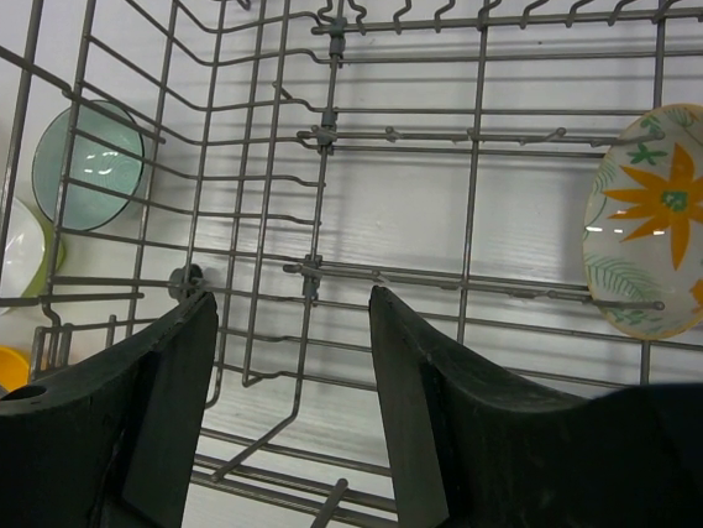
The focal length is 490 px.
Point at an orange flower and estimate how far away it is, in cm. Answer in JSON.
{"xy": [648, 225], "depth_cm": 29.5}
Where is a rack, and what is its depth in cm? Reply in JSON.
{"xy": [330, 132], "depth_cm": 36.1}
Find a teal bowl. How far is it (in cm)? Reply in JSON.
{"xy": [92, 163], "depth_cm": 44.5}
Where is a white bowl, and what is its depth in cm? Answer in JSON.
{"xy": [21, 246], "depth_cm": 46.9}
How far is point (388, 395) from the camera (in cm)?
11.2
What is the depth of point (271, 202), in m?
0.40
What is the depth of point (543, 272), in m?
0.33
